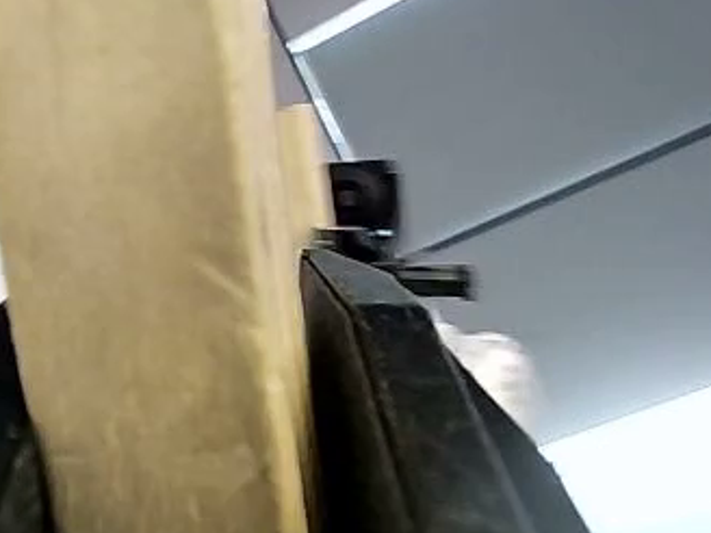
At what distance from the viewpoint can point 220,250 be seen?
0.055 metres

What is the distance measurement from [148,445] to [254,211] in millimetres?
23

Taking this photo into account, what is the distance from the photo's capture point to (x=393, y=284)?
3.01 inches

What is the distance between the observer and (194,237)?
0.179 ft

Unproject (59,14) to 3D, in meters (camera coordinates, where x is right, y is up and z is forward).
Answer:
(-0.025, 0.022, 0.052)

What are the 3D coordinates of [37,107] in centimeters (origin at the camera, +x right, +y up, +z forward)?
(-2.8, 1.4, 5.3)

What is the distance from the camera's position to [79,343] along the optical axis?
56mm

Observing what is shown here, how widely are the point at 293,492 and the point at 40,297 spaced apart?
0.093 ft

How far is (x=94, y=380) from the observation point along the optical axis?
0.184 feet

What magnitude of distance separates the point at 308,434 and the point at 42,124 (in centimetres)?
3.8

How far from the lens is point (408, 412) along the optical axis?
0.062 meters

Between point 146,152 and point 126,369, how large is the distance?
1.9 centimetres

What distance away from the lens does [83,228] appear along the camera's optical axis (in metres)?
0.054

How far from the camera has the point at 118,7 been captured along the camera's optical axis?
0.052 m

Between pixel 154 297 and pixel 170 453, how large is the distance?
1.4cm

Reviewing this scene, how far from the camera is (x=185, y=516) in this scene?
5.9 centimetres

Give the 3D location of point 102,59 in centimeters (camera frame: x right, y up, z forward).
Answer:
(-2.1, 1.8, 5.2)

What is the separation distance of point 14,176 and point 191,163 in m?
0.016
